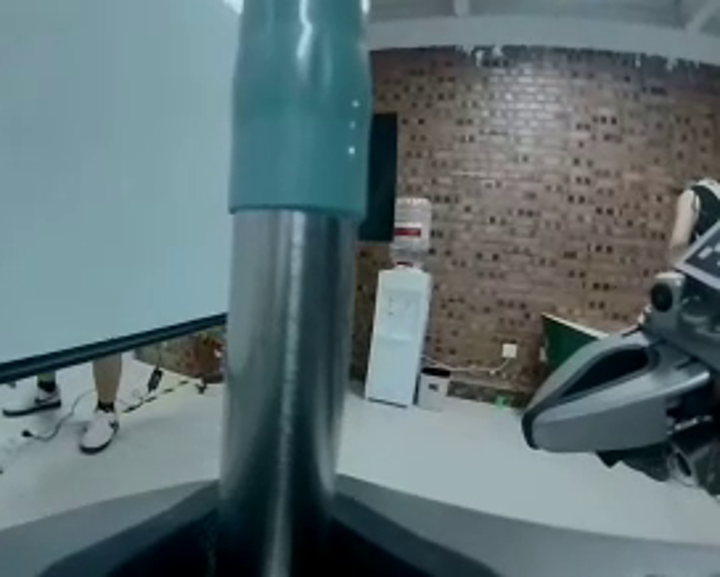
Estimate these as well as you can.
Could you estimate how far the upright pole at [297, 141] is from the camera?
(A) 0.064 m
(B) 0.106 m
(A) 0.064 m
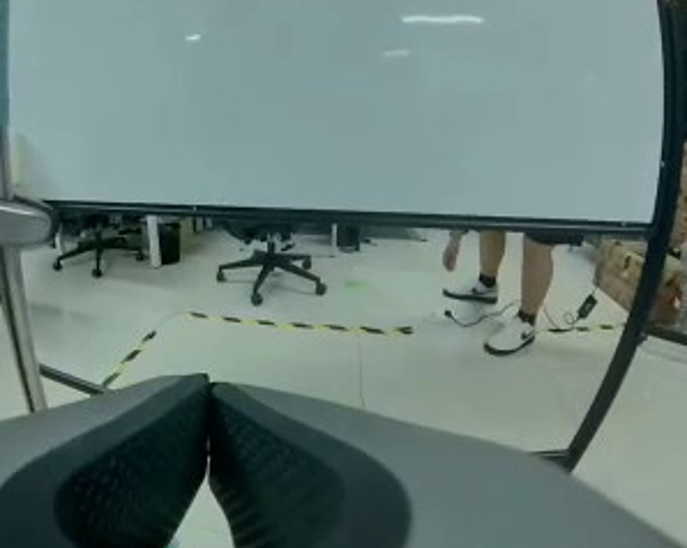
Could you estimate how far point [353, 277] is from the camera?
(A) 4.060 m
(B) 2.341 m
(B) 2.341 m
